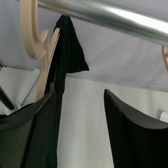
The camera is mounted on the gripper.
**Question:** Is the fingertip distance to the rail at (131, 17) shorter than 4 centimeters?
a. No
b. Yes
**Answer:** a

